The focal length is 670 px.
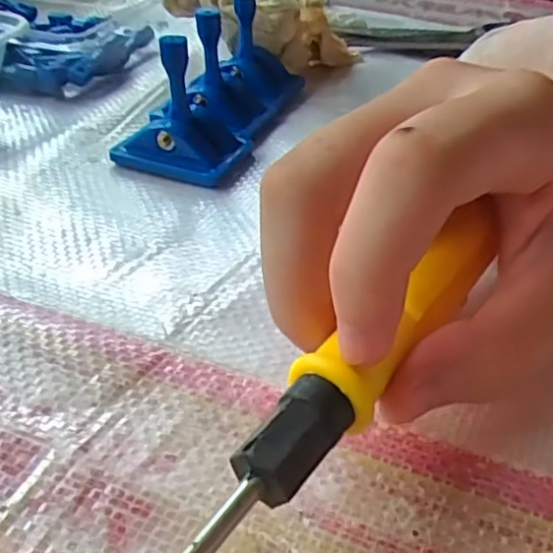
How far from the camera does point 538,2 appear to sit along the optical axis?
1.466ft

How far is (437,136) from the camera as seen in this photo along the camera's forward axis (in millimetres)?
109

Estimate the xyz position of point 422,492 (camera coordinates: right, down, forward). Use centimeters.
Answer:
(3.0, 4.4, 13.7)

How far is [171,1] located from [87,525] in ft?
0.86

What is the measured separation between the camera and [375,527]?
0.13 metres

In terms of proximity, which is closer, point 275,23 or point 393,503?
point 393,503

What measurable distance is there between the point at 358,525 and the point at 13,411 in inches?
3.12

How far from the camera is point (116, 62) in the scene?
333 millimetres

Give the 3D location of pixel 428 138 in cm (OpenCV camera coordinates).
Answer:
(2.5, -2.3, 10.9)

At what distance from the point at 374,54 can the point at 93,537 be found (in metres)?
0.29

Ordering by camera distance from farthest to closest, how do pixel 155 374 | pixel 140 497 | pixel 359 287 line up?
pixel 155 374
pixel 140 497
pixel 359 287

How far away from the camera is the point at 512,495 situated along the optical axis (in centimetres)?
13.6

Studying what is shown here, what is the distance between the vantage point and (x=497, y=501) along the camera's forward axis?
13.5cm

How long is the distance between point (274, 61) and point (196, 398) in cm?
19.7

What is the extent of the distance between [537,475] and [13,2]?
371mm

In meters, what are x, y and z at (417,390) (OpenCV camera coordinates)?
(0.028, 0.022, 0.131)

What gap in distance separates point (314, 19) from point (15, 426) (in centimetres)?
23.3

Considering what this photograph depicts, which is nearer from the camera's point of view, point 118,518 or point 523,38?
point 118,518

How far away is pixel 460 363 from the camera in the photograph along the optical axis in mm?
132

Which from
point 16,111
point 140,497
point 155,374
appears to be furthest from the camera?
point 16,111

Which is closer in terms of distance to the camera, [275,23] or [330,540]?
[330,540]

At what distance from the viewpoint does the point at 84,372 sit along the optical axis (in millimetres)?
160

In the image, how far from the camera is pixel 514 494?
13.6 cm
